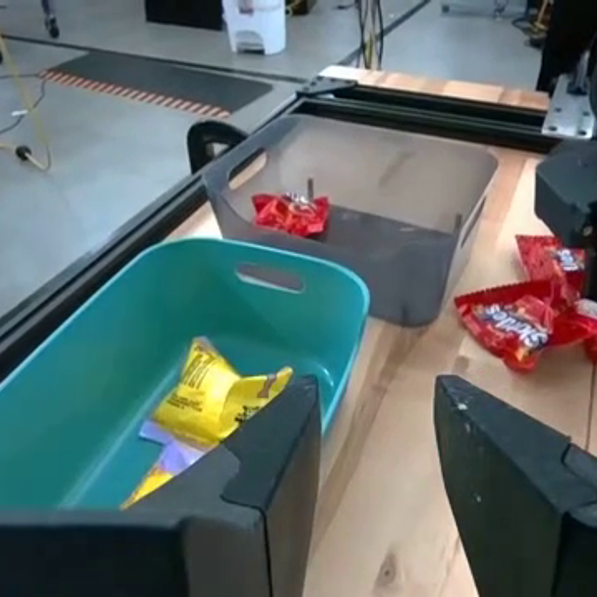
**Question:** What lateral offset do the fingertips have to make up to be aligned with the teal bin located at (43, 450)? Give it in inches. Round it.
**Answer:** left: 6 inches

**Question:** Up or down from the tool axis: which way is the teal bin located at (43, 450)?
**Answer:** down

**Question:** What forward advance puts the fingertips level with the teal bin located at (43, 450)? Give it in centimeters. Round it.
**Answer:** 13 centimeters

